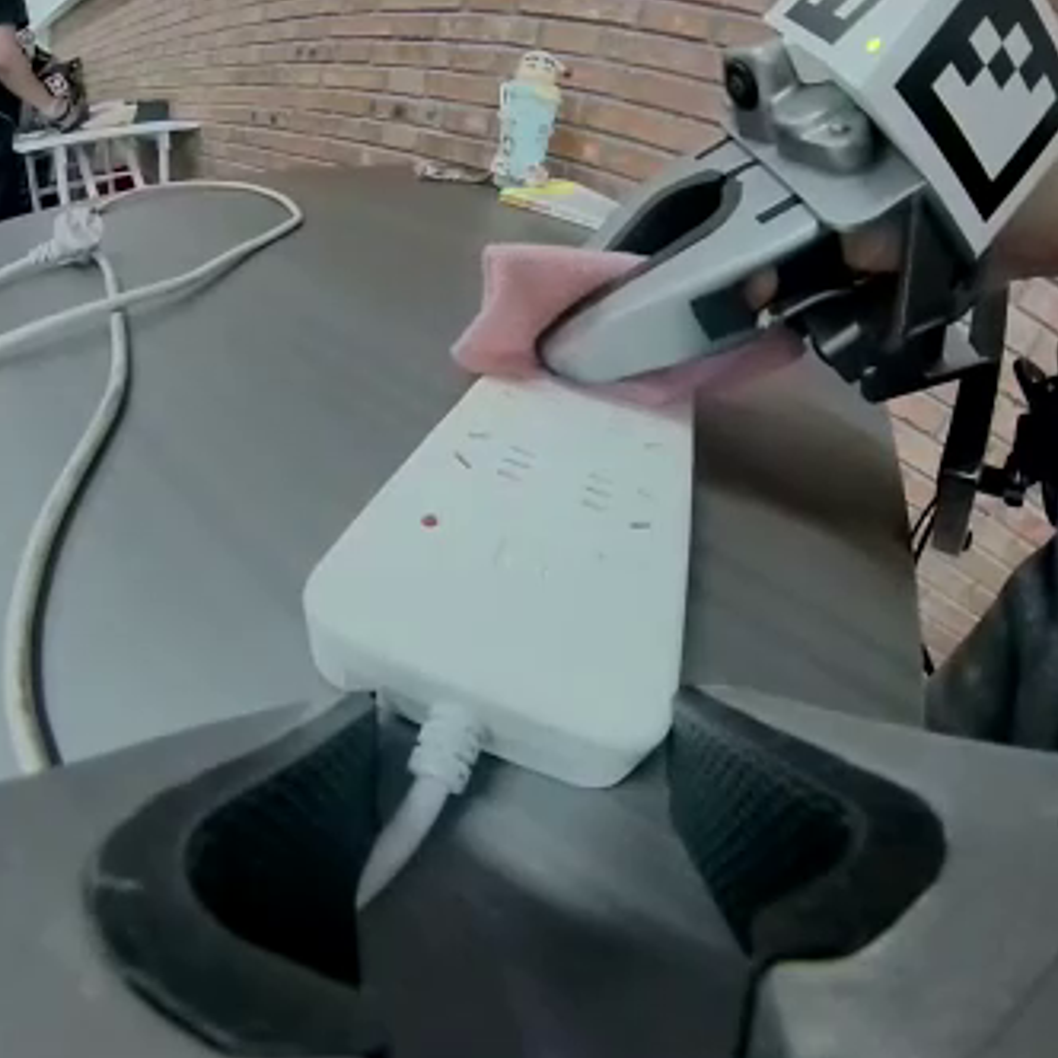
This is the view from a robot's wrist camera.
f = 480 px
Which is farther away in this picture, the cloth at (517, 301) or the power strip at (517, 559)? The cloth
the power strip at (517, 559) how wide Approximately 8.4 centimetres
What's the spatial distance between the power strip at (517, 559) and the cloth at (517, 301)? Approximately 9.3 centimetres
